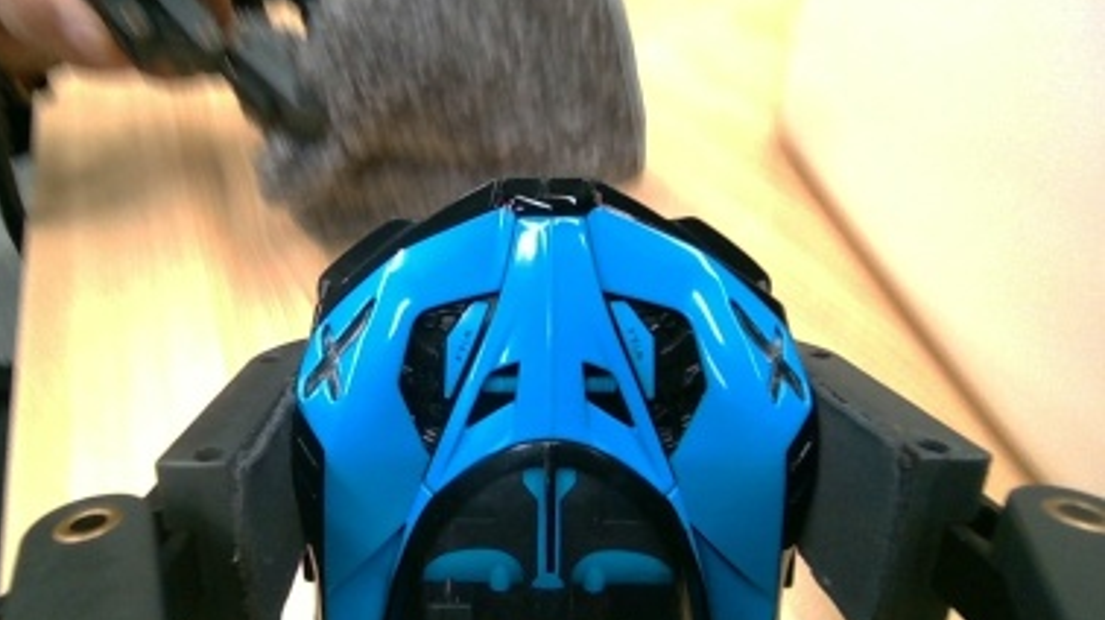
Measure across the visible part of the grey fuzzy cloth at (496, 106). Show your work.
Physical size ≈ 11.7 cm
Opposite edges: (328, 106), (641, 106)
Apparent size = 641 − 328 = 313 px
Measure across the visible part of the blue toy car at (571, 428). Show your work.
Physical size ≈ 6.3 cm
Opposite edges: (293, 431), (813, 426)
Apparent size = √((813 − 293)² + (431 − 426)²) = 520 px
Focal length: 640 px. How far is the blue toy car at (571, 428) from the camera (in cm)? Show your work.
Distance = focal length × physical size / apparent size = 640 × 6.3 / 520 = 7.8 cm
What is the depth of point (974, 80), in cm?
18.3
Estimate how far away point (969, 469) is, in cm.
6.4
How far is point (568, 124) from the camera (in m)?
0.239
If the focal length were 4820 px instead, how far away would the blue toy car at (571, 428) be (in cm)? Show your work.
Distance = focal length × physical size / apparent size = 4820 × 6.3 / 520 = 58.4 cm
